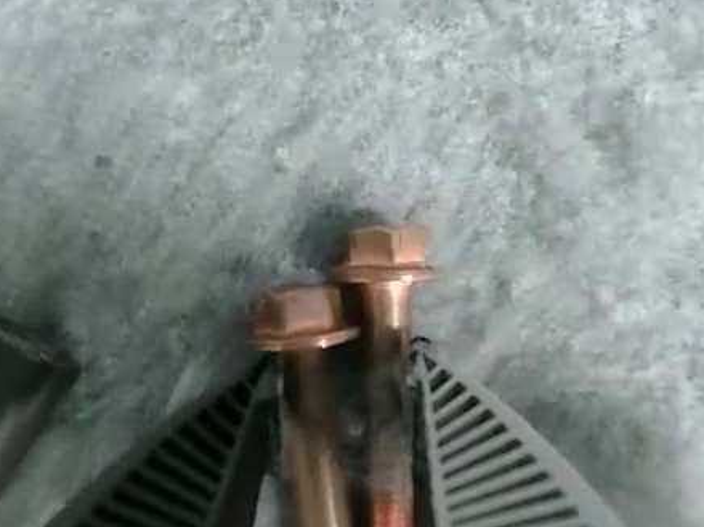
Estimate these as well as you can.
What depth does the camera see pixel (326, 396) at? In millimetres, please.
120 mm
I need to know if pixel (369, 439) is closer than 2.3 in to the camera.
no
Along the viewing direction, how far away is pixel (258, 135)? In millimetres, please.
125 mm
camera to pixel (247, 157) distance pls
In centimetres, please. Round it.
12 cm
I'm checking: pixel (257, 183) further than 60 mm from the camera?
yes
